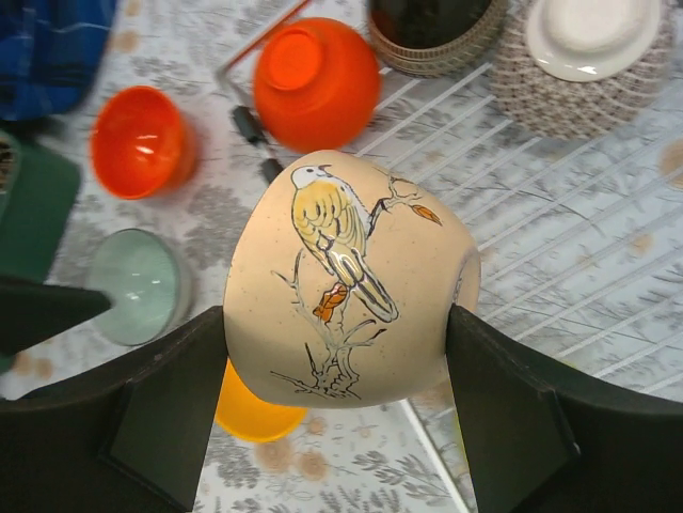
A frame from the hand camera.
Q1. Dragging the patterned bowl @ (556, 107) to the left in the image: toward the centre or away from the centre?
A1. Toward the centre.

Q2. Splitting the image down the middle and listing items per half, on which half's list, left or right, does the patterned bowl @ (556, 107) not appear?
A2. Left.

